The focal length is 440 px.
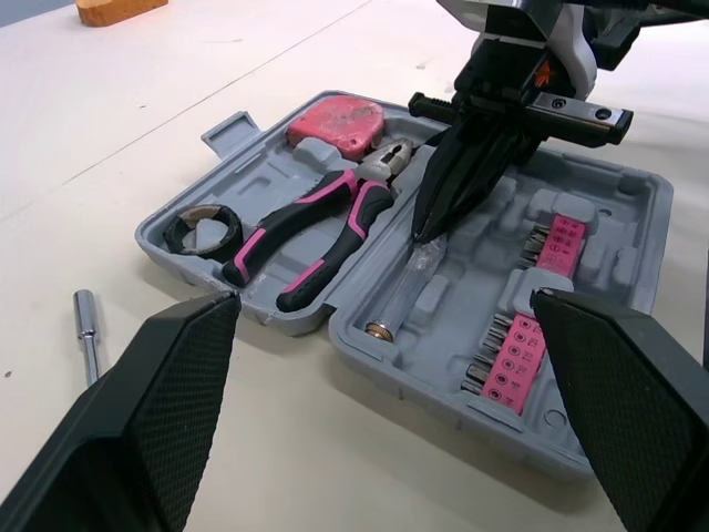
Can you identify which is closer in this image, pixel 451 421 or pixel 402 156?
pixel 451 421

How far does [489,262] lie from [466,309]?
0.108 feet

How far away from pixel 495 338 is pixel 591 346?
0.114m

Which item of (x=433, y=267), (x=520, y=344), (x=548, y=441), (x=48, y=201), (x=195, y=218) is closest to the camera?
(x=548, y=441)

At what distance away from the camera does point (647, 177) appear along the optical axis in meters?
0.256

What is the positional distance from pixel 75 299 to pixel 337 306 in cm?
14.5

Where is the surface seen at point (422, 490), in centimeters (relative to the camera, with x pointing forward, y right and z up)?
(16.0, 2.6, -8.3)

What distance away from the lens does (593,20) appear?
20.4 cm

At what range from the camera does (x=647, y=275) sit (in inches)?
7.80

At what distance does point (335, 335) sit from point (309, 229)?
0.081m

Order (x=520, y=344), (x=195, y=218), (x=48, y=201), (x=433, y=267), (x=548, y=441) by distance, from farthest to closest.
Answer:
(x=48, y=201), (x=195, y=218), (x=433, y=267), (x=520, y=344), (x=548, y=441)

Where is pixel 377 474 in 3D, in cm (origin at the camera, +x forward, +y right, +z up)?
(16.5, 0.9, -8.0)

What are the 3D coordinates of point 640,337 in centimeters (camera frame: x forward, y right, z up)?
(6.9, 4.6, -1.2)

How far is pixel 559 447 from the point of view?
0.151m

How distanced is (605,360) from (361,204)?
0.607ft

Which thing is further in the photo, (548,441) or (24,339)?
(24,339)

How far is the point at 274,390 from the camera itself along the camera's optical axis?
0.635 ft

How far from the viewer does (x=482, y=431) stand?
16.2cm

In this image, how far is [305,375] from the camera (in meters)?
0.198

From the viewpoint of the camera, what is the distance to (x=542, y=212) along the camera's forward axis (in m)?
0.237

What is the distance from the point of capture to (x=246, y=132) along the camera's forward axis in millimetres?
306

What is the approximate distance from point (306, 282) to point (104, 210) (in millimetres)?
176

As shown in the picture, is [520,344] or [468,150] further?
[468,150]
